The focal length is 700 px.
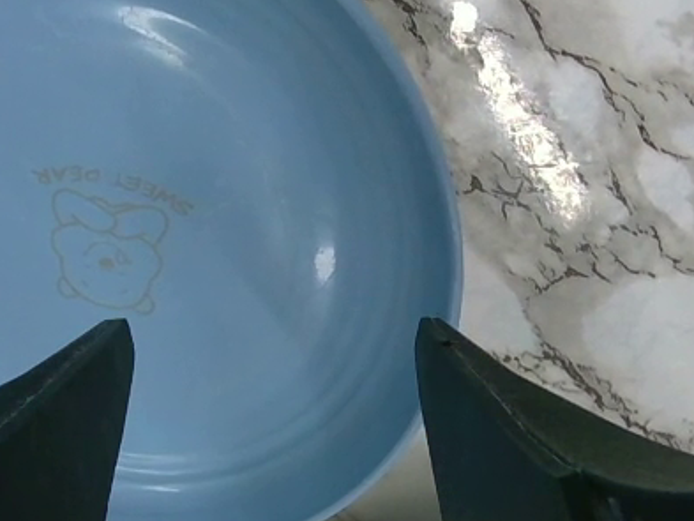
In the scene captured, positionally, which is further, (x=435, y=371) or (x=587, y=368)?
(x=587, y=368)

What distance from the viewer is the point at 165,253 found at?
0.195m

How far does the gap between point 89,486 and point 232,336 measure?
9.0 centimetres

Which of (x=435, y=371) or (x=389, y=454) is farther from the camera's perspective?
(x=389, y=454)

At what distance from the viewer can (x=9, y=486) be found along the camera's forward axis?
0.282 ft

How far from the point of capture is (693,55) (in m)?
0.186

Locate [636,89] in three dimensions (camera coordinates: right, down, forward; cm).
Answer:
(7.8, -4.6, 19.0)

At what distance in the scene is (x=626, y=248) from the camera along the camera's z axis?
8.30 inches

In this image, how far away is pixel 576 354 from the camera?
227mm

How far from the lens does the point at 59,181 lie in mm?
187

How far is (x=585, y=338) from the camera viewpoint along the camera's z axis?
224mm

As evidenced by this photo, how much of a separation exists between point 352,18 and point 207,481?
15.1cm

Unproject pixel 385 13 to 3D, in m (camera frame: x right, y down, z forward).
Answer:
(0.010, -0.065, 0.181)

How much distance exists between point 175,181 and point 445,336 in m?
0.091

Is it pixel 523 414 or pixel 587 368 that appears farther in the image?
pixel 587 368

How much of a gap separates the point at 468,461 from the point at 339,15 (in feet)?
0.306

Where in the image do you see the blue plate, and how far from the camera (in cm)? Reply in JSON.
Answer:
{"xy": [83, 170], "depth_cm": 18.5}

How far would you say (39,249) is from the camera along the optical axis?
0.642 feet
